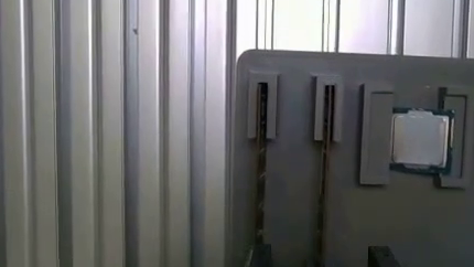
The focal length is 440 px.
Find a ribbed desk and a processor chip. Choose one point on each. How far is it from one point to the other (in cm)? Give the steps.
Ribbed desk: at (69, 130), depth ≈ 25.9 cm
Processor chip: at (421, 140), depth ≈ 24.8 cm
Gap in the image plane ≈ 20.7 cm
Depth gap = 25.9 - 24.8 = 1.1 cm
Distance = sqrt(gap in the image plane^2 + depth gap^2) = sqrt(20.7^2 + 1.1^2) = 20.7 cm
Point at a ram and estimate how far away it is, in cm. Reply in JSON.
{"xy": [322, 185], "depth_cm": 25.6}
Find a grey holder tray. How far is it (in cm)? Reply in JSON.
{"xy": [291, 185], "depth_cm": 25.6}
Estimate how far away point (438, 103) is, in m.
0.25
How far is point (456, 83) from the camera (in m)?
0.25
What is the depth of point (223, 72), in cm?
25.9
